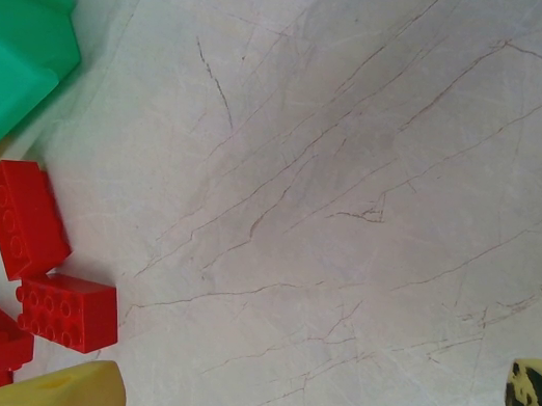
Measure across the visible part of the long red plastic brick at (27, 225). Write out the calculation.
Real size ≈ 6.7 cm
Opposite edges: (9, 161), (41, 273)
Size in the image = √((41 − 9)² + (273 − 161)²) = 116 px
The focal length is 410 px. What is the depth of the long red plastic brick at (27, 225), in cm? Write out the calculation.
Distance from the camera = focal length × real size ÷ size in the image = 410 × 6.7 ÷ 116 = 23.7 cm
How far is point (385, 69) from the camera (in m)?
0.135
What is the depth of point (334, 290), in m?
0.151
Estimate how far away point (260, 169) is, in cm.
16.5
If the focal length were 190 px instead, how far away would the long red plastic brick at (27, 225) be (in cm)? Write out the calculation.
Distance from the camera = focal length × real size ÷ size in the image = 190 × 6.7 ÷ 116 = 11.0 cm
